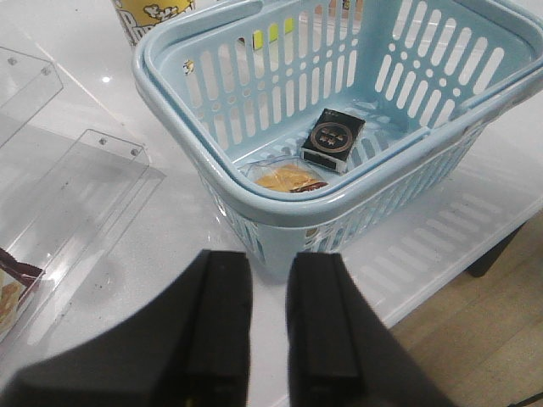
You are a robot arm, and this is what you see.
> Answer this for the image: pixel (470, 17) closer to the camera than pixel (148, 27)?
Yes.
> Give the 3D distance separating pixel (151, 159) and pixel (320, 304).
Straight line: 0.451 m.
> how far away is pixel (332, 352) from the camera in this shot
0.076 m or so.
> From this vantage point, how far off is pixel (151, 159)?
Maybe 0.509 m.
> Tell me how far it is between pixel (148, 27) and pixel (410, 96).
I'd say 0.330 m.
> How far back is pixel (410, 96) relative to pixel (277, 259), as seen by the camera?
The gap is 0.125 m.
